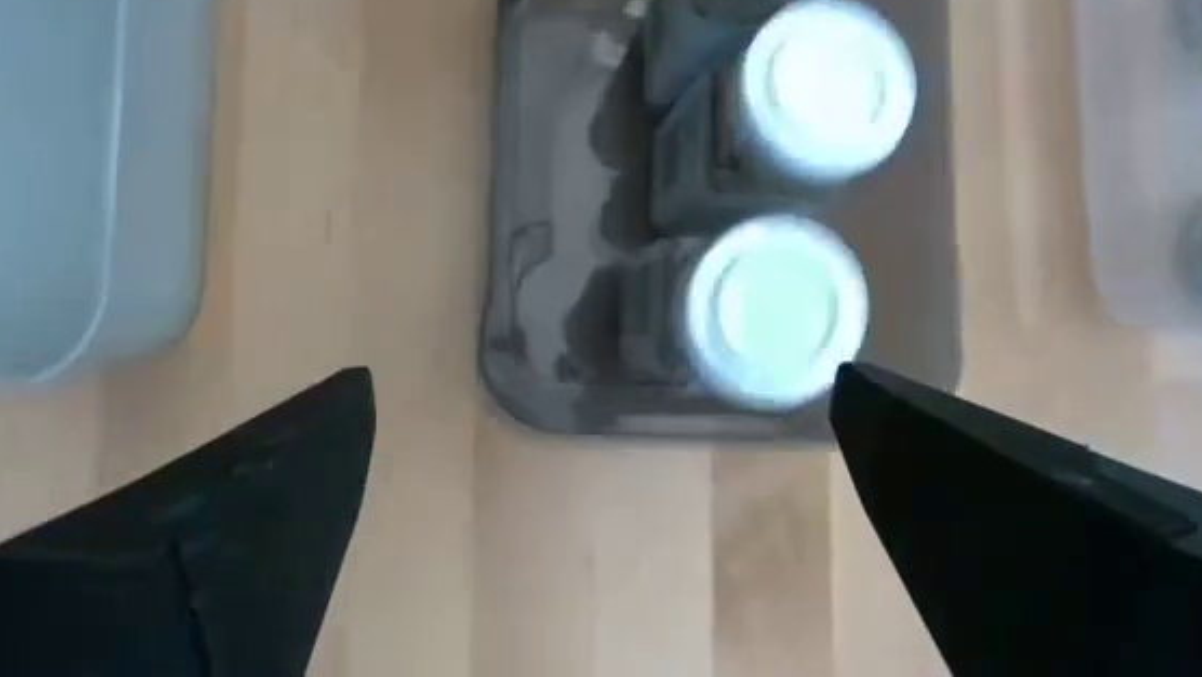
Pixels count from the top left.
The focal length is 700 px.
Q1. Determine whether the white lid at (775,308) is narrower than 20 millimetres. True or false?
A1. False

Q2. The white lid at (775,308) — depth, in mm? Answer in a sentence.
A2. The depth of the white lid at (775,308) is 171 millimetres.

